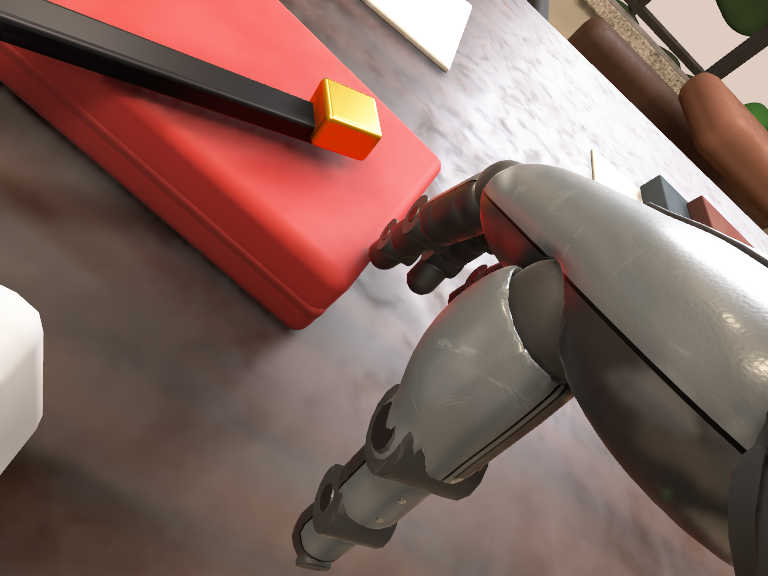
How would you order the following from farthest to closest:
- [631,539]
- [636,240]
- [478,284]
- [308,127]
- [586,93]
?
1. [586,93]
2. [631,539]
3. [308,127]
4. [478,284]
5. [636,240]

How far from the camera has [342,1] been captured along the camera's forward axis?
43.9cm

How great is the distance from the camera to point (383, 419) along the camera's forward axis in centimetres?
11.1

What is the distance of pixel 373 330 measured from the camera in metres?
0.28

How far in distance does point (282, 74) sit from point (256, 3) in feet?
0.18

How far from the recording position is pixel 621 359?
6.4cm

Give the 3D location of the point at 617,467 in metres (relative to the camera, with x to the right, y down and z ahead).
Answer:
(0.177, 0.136, 0.346)

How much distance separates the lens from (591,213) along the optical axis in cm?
8.6

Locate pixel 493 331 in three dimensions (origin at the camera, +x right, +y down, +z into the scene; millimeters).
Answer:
(21, 8, 86)

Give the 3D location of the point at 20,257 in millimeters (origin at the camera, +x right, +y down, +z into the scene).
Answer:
(-152, -13, 191)

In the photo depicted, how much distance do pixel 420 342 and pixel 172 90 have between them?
0.15m

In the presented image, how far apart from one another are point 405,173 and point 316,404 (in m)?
0.14

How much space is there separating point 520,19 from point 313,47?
60.2 cm

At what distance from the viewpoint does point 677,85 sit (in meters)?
2.41

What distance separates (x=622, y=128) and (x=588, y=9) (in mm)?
2018

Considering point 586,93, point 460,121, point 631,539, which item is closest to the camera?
point 631,539

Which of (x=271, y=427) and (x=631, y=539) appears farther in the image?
(x=631, y=539)

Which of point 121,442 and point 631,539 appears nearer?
point 121,442

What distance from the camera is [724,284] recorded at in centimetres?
6.2

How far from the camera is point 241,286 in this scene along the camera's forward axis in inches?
9.25

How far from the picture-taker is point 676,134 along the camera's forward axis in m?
1.98

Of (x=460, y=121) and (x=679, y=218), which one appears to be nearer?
(x=679, y=218)

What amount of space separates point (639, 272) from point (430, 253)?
14.2 centimetres
